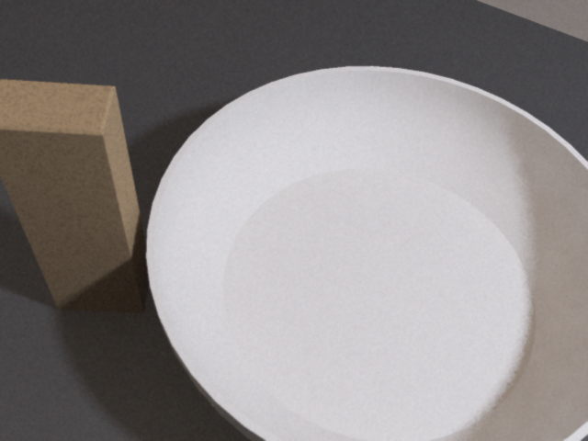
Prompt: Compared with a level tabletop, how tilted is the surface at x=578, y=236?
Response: 61°

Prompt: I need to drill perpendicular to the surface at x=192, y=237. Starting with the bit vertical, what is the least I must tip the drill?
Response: 50°

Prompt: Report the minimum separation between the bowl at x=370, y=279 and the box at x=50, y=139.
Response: 5 millimeters

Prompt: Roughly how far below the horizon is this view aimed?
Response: 53°

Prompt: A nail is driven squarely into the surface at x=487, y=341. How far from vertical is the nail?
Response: 0°

